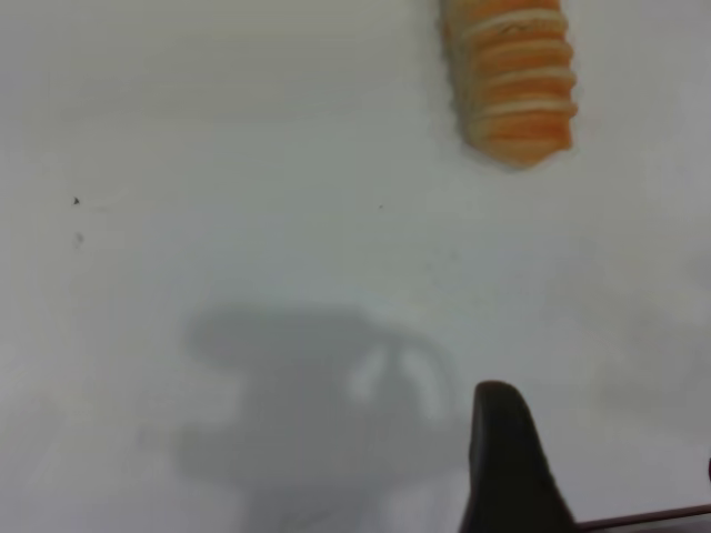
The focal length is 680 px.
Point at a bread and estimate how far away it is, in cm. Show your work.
Pixel: (511, 79)
Edge pixels: (451, 86), (575, 77)
Size in the image = sqrt((575 - 451)^2 + (86 - 77)^2) = 124 px
Physical size ≈ 6.9 cm
Depth = focal length * physical size / size in the image = 680 * 6.9 / 124 = 37.8 cm
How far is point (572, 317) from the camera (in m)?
0.388
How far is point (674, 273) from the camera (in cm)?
39.6
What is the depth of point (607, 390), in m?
0.386
